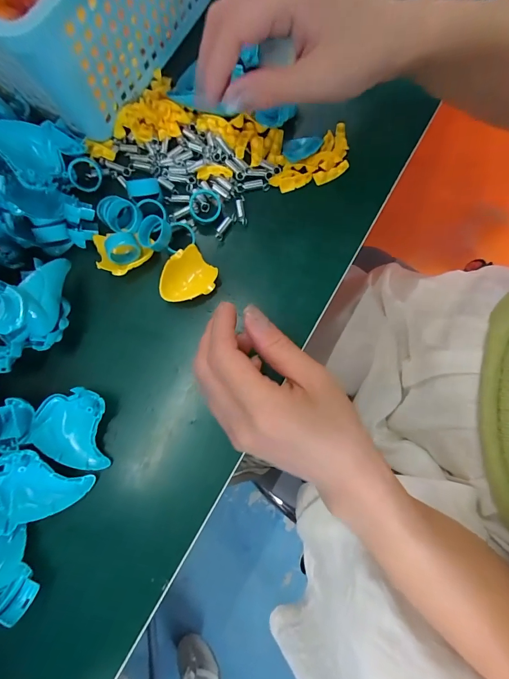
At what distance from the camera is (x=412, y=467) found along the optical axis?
0.374m

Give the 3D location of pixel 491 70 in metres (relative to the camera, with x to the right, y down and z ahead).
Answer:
(0.156, -0.177, 0.224)

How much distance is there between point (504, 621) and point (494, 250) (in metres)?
0.578

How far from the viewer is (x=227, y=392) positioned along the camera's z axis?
0.180 m

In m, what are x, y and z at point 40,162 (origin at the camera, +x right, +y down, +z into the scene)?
(-0.174, -0.144, 0.276)

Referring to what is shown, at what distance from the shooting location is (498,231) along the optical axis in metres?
0.572

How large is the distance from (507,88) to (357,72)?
0.380ft

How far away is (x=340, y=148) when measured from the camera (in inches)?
11.35

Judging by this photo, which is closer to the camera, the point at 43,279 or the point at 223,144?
the point at 43,279

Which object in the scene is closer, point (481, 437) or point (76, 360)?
point (76, 360)

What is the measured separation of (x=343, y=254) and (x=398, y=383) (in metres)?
0.205

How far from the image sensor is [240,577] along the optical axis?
92.3cm

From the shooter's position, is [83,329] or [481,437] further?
[481,437]

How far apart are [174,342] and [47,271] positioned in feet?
0.331

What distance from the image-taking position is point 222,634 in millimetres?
857

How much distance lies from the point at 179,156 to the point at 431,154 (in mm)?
484

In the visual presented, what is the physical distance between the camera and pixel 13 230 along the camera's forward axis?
0.252 m

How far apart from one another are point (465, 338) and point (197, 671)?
36.40 inches

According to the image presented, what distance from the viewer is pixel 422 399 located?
0.380 metres

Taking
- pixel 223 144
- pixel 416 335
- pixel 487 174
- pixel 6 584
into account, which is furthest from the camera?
pixel 487 174

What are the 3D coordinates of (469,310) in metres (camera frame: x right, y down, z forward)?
(0.233, -0.031, 0.368)

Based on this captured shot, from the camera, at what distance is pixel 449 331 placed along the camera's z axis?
36.9cm

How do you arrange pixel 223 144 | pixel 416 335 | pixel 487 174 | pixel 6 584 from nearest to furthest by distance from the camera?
pixel 6 584
pixel 223 144
pixel 416 335
pixel 487 174
